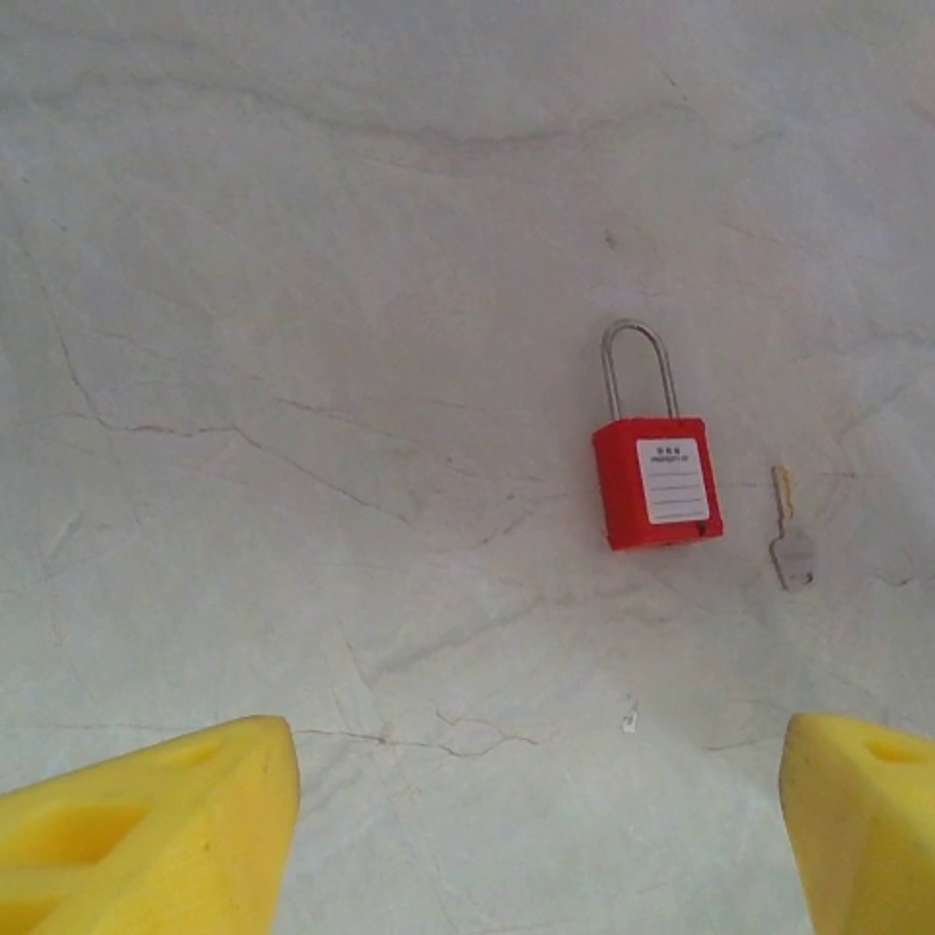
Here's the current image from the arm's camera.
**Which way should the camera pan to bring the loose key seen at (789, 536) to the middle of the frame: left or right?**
right

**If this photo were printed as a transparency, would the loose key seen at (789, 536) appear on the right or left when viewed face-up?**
right

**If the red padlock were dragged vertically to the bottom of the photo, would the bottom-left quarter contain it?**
no

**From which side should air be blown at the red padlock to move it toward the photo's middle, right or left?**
right

